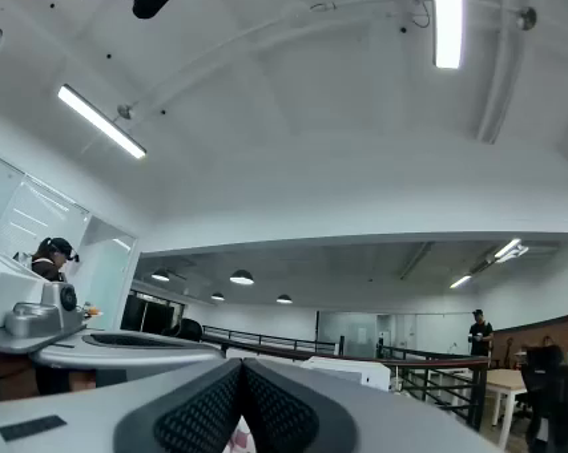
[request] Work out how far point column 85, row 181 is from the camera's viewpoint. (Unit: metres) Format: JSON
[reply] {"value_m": 2.23}
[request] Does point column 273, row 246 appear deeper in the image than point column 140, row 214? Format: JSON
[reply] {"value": false}
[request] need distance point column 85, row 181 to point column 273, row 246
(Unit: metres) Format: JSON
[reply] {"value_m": 3.07}
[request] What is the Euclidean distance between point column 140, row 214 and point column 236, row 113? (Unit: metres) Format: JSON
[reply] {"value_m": 2.38}
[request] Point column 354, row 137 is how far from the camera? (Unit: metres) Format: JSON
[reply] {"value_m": 2.73}
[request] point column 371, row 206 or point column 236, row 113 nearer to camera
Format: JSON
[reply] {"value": "point column 371, row 206"}
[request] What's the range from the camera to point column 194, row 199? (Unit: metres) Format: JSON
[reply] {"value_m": 3.23}
